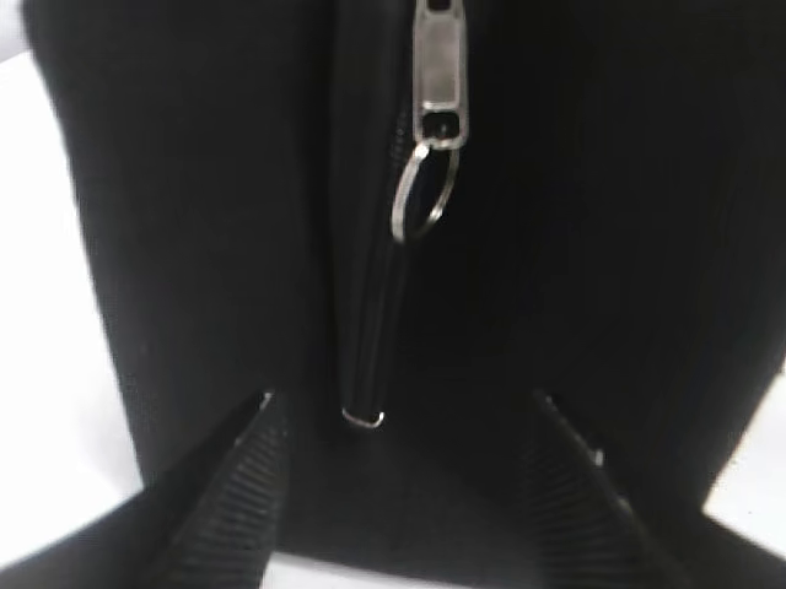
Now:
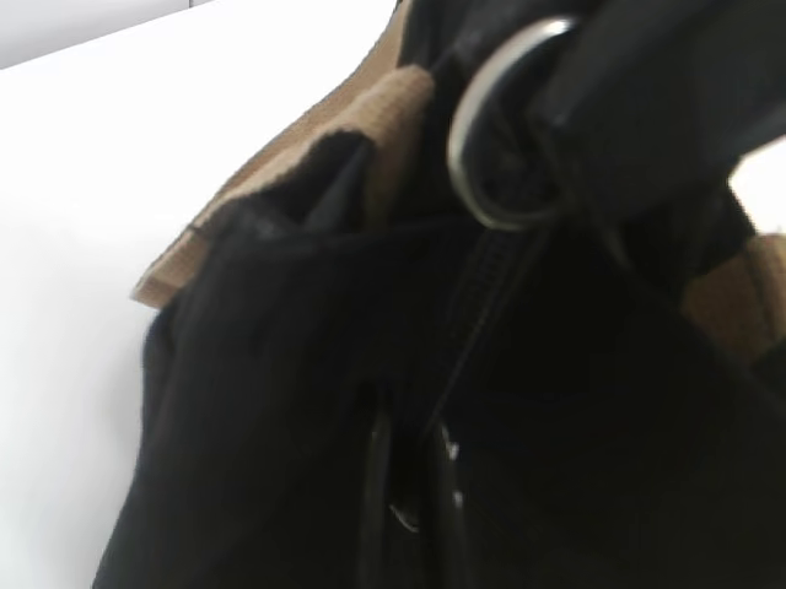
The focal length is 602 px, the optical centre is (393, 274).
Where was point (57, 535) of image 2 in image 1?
[105, 457]
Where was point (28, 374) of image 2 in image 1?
[62, 320]
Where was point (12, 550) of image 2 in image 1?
[62, 478]
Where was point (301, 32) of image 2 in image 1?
out of view
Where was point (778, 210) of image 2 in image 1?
out of view
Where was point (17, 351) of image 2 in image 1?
[49, 302]
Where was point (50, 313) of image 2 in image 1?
[76, 265]
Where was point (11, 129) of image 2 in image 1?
[22, 121]
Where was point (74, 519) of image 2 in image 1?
[121, 440]
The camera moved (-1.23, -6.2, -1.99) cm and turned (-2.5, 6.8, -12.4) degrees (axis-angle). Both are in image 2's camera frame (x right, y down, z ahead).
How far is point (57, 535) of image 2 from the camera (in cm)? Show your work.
Same point in image 1: (105, 457)
Lens distortion: small
Corrected for the turn = (105, 457) rotated by (2.5, -6.8, 12.4) degrees = (-17, 363)
Shift in y = 363 - 535 = -172 px
Pixels from centre = 363 - 274 = 89 px
Depth = (focal length × move down - pixels from centre × move ahead) / shift = (602 × (-6.2) - 89 × (-1.99)) / (-172) = (-3732.4 - (-177.11)) / (-172) = -3555.29 / (-172) = 20.7 cm
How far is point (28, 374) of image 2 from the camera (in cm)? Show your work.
Same point in image 1: (62, 320)
Lens distortion: small
Corrected for the turn = (62, 320) rotated by (2.5, -6.8, 12.4) degrees = (-37, 211)
Shift in y = 211 - 374 = -163 px
Pixels from centre = 211 - 274 = -63 px
Depth = (focal length × move down - pixels from centre × move ahead) / shift = (602 × (-6.2) - (-63) × (-1.99)) / (-163) = (-3732.4 - 125.37) / (-163) = -3857.77 / (-163) = 23.7 cm
